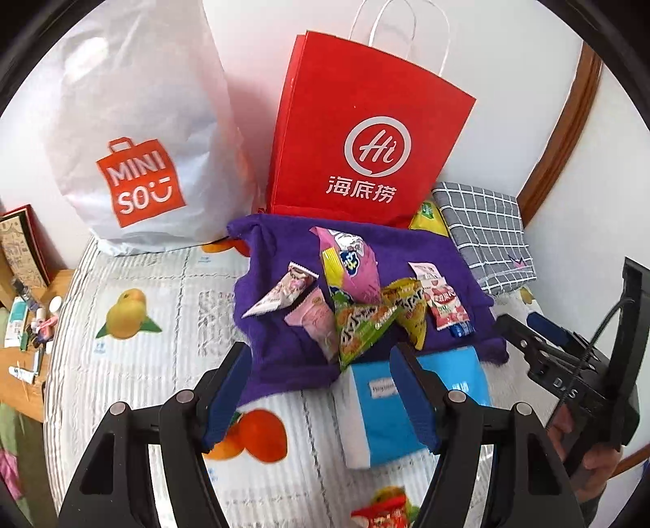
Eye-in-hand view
Operator: Work out how far the surface at (152, 455) is from the pale pink packet at (317, 321). [cm] Leave out the unit.
Robot: 20.9
Operator: Work out how far the surface at (128, 259) is from the blue box at (390, 423). [cm] Leave out the unit.
Robot: 34.4
Operator: Work out how far the white Miniso bag at (138, 142) is from the surface at (500, 358). [cm] Leave out the unit.
Robot: 50.9
Operator: Work out how far the red paper bag at (366, 134) is from the purple towel at (280, 362). [cm] Leave out the unit.
Robot: 24.9
Operator: Work out how far the big pink bag at (352, 268) is from the yellow packet at (410, 313). [cm] Leave out the unit.
Robot: 8.6
Operator: Work out how far the green packet at (362, 325) is from the white cone packet at (280, 295). [cm] Leave out the unit.
Robot: 7.7
Operator: How far are the surface at (520, 176) and the surface at (380, 420) from each other? [cm] Leave out the unit.
Robot: 70.4
Operator: Q: distance between the surface at (220, 191) and the surface at (324, 222)? [cm] Leave out the unit.
Robot: 14.6
